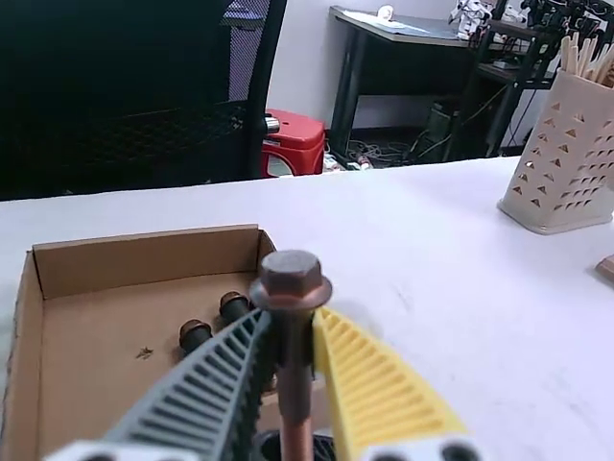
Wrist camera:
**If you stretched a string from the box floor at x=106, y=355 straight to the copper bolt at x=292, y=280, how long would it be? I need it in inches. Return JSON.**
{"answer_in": 8.2}

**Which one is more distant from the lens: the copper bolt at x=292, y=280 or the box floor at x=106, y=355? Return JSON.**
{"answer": "box floor"}

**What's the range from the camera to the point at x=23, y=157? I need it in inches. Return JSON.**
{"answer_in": 25.3}

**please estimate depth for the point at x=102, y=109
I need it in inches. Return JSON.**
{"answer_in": 25.7}

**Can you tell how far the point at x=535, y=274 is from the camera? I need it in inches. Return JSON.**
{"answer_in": 16.2}

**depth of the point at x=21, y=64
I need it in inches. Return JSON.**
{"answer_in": 22.6}

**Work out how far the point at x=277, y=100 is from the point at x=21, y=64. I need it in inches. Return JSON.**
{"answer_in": 60.8}

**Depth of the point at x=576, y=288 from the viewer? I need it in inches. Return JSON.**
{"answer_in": 15.8}

